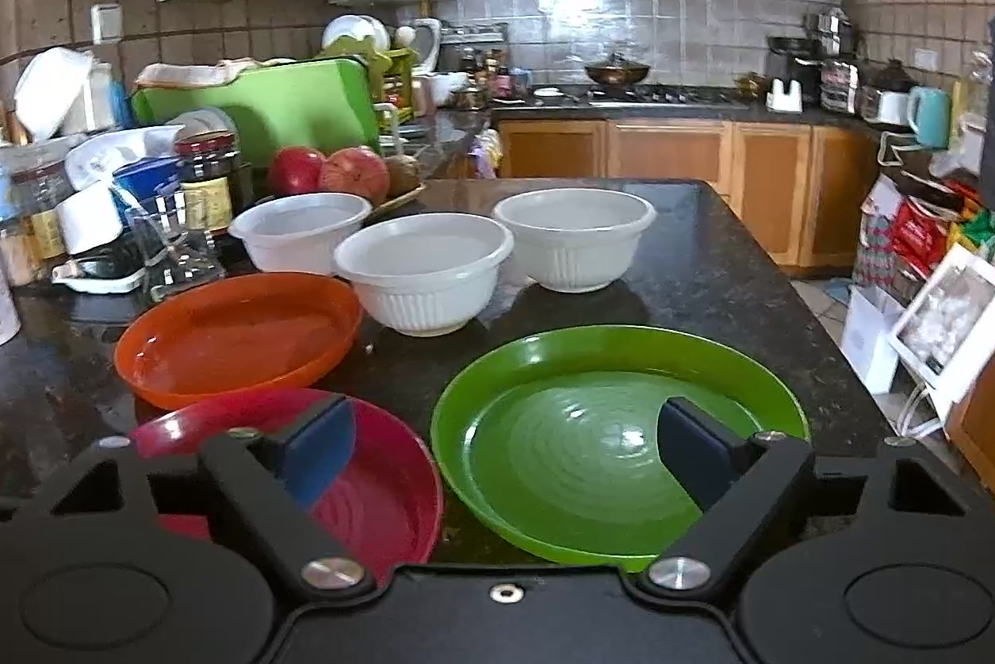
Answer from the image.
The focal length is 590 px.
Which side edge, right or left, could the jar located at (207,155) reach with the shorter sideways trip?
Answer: Left.
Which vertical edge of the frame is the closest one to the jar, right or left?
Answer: Left.
